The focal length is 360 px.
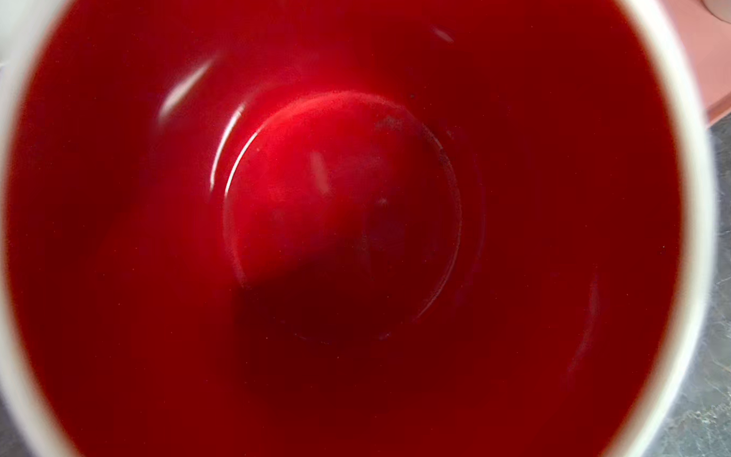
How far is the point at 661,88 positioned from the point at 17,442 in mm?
309

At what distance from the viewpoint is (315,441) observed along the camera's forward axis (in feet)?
0.227

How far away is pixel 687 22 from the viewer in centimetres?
31.7

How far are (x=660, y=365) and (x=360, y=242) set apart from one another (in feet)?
0.263

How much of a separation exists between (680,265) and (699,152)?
0.48 inches

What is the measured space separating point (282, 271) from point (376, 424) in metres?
0.054

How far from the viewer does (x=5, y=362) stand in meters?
0.040

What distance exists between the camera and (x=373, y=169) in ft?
0.375

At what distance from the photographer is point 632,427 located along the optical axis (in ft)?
0.144

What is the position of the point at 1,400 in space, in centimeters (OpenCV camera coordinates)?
(-21.1, 9.3, 20.4)

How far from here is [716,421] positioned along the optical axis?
24.9 cm

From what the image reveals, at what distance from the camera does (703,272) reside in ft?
0.141

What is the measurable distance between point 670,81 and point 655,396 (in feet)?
0.111

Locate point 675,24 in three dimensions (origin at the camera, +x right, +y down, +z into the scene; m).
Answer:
(0.264, -0.163, 0.315)

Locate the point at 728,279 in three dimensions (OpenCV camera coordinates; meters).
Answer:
(0.259, 0.034, 0.272)

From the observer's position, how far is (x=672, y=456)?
0.790 ft

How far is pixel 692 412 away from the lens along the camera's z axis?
9.79 inches
